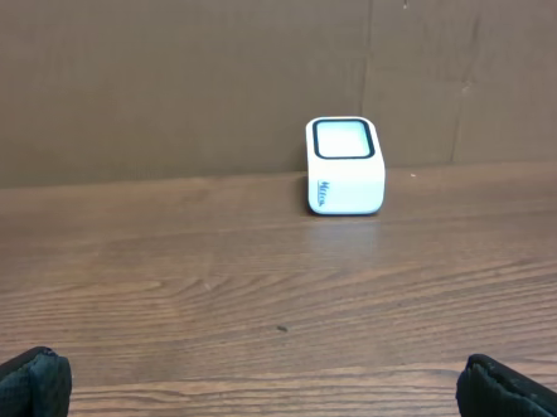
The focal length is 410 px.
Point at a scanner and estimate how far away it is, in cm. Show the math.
Location: (343, 164)
Endpoints: (308, 166), (383, 166)
Size in pixels = 383 - 308 = 75 px
True size ≈ 8.9 cm
Depth = focal length * true size / size in pixels = 410 * 8.9 / 75 = 48.7 cm
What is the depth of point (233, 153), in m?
0.625
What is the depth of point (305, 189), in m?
0.572
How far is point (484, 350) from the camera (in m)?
0.311
